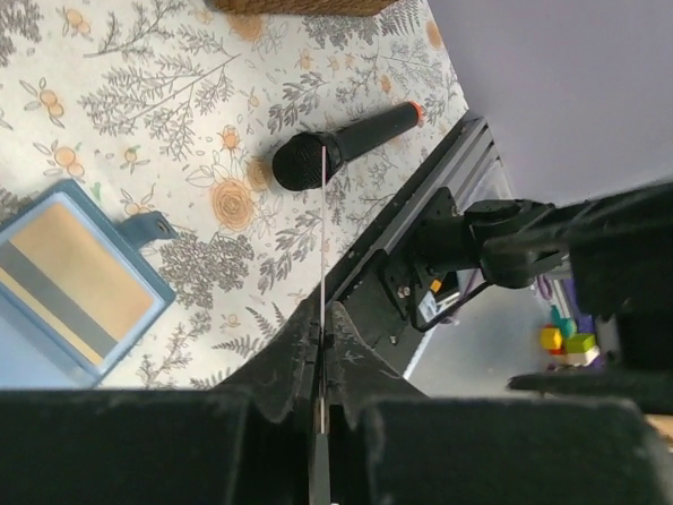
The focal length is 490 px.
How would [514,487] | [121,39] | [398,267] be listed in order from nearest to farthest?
[514,487]
[121,39]
[398,267]

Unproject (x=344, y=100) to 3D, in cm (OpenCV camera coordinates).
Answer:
(0.8, -16.2, 51.7)

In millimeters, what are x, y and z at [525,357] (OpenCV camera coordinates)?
(306, 170, 793)

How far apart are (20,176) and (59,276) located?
6.2cm

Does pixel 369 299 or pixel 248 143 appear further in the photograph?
pixel 369 299

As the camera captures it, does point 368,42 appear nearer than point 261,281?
No

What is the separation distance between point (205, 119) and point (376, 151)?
0.741 feet

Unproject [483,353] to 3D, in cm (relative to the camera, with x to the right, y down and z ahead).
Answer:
(20.5, 14.1, 68.3)

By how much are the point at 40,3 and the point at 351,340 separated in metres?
0.315

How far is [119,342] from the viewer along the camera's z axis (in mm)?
296

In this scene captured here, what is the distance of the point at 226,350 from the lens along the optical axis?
0.367 metres

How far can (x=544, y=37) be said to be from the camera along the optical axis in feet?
2.227

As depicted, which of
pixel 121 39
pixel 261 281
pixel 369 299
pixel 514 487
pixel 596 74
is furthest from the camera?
pixel 596 74

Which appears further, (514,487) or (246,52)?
(246,52)

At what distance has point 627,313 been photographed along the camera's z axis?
0.241m

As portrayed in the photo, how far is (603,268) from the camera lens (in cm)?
24.9

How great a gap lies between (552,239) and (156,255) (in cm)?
24.9

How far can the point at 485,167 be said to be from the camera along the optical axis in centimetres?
76.8

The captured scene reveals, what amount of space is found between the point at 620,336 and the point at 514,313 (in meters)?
0.557

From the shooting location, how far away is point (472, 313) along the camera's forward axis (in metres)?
0.669

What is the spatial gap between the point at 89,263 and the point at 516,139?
0.687 metres

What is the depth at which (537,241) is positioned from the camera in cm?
21.6

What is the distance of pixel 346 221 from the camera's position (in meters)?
0.494
